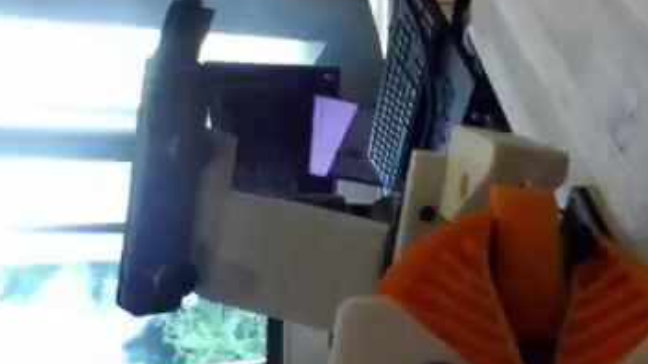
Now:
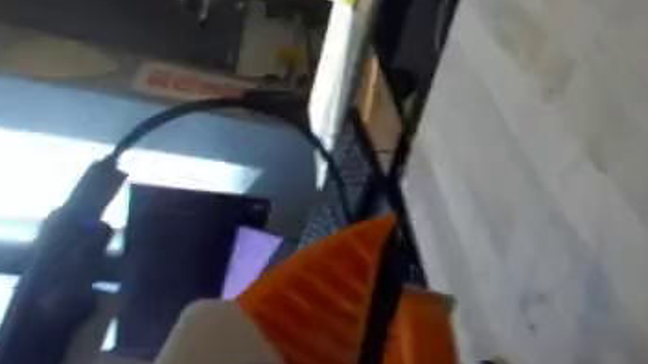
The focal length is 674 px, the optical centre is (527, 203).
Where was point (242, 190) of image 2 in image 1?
[311, 61]
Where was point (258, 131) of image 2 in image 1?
[315, 3]
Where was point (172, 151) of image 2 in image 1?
[237, 31]
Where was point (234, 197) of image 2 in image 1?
[305, 69]
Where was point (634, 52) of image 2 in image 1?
out of view
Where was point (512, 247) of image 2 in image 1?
[592, 71]
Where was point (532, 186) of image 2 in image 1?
[608, 4]
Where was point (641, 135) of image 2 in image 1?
out of view
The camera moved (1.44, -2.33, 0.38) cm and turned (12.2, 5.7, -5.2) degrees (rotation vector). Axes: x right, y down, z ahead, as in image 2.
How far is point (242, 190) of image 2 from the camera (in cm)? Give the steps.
In image 1: (311, 61)
Lens distortion: small
With the camera's turn undone = (311, 61) rotated by (-12.2, -5.7, 5.2) degrees = (248, 182)
Shift in y = 182 - 190 = -8 px, too small to triangulate
Depth by eye: about 323.9 cm
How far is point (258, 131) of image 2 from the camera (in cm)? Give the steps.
In image 1: (315, 3)
Lens distortion: small
With the camera's turn undone = (315, 3) rotated by (-12.2, -5.7, 5.2) degrees = (262, 127)
Shift in x = 262 - 258 = 4 px, too small to triangulate
Depth by eye: about 318.6 cm
